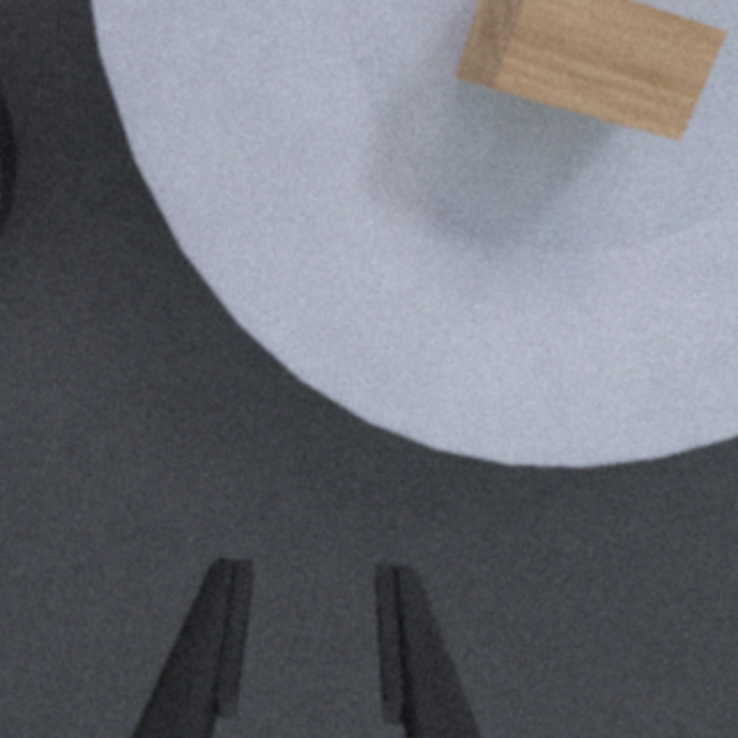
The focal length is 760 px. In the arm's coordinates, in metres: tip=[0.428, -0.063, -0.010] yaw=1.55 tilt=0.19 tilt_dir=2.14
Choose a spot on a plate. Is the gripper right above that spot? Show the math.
Plate: pixel (546, 221)
Where the gripper would land: (278, 391)
Gap right in the picture ≈ 0.053 m
Gap up in the picture ≈ 0.038 m
Picture right, in the arm's axes = (cos(yaw), sin(yaw)) = (cos(1.55), sin(1.55)) = (0.021, 1.000)
Picture up, in the arm's axes = (-sin(yaw), cos(yaw)) = (-1.000, 0.021)
Move = gap right · picture right + gap up · picture up = 0.053 · (0.021, 1.000) + 0.038 · (-1.000, 0.021) = (-0.037, 0.054) m
Goal = tip + move = (0.428, -0.063) + (-0.037, 0.054) = (0.391, -0.009) m
Length of the move = √((-0.037)² + 0.054²) = 0.065 m
Lined up (within 0.02 m)? 0.065 ≥ 0.02, so no
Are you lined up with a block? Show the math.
Block: pixel (589, 51)
Where the gripper would land: (278, 391)
Gap right in the picture ≈ 0.047 m
Gap up in the picture ≈ 0.070 m
Picture right, in the arm's axes = (cos(yaw), sin(yaw)) = (cos(1.55), sin(1.55)) = (0.021, 1.000)
Picture up, in the arm's axes = (-sin(yaw), cos(yaw)) = (-1.000, 0.021)
Move = gap right · picture right + gap up · picture up = 0.047 · (0.021, 1.000) + 0.070 · (-1.000, 0.021) = (-0.069, 0.048) m
Goal = tip + move = (0.428, -0.063) + (-0.069, 0.048) = (0.359, -0.015) m
Length of the move = √((-0.069)² + 0.048²) = 0.084 m
Lined up (within 0.02 m)? 0.084 ≥ 0.02, so no
